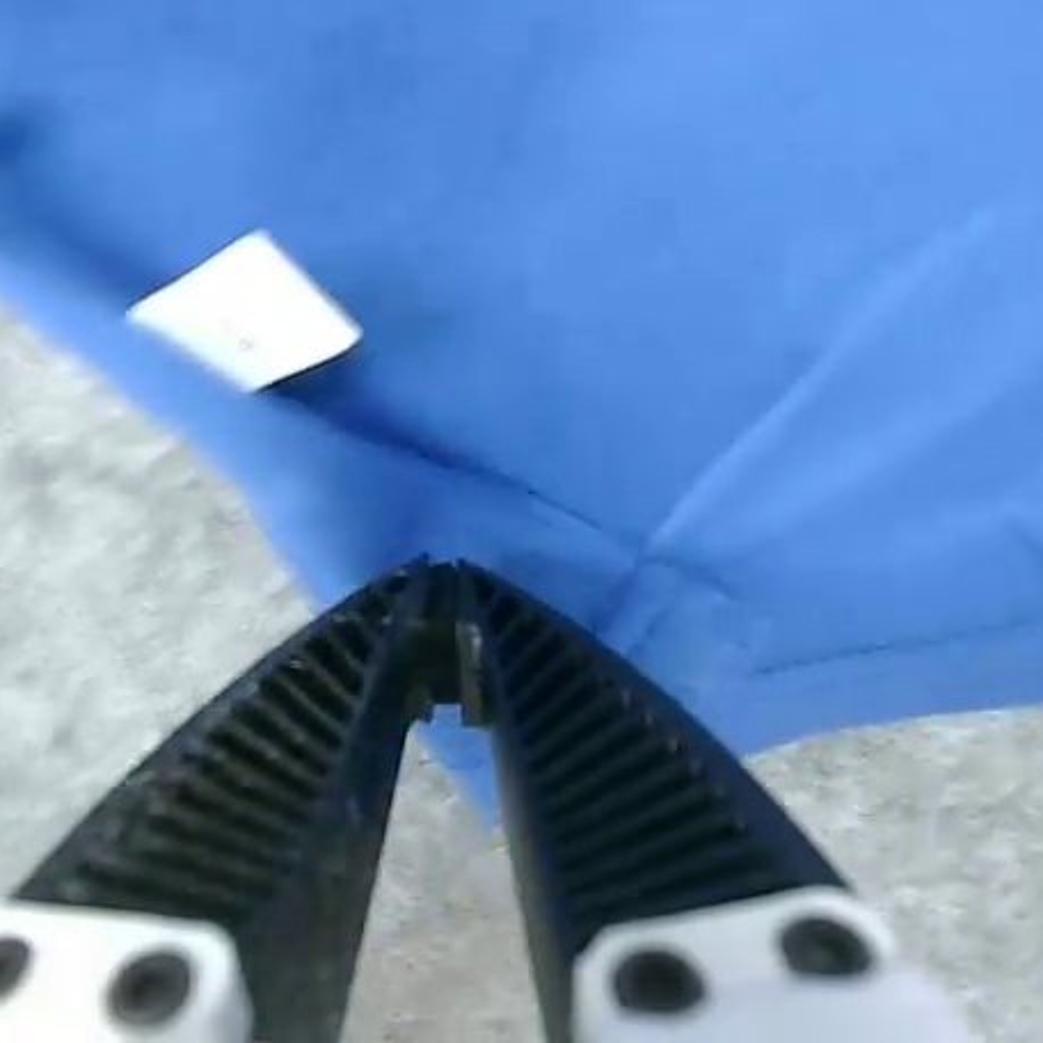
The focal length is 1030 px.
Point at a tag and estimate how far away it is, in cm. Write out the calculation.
Position in the image: (245, 314)
Edges: (206, 261), (282, 381)
Size in pixels = √((282 - 206)² + (381 - 261)²) = 142 px
True size ≈ 1.8 cm
Depth = focal length × true size / size in pixels = 1030 × 1.8 / 142 = 13.1 cm
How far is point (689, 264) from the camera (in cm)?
12.7
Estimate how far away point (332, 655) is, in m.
0.115
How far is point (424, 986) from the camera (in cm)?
20.8
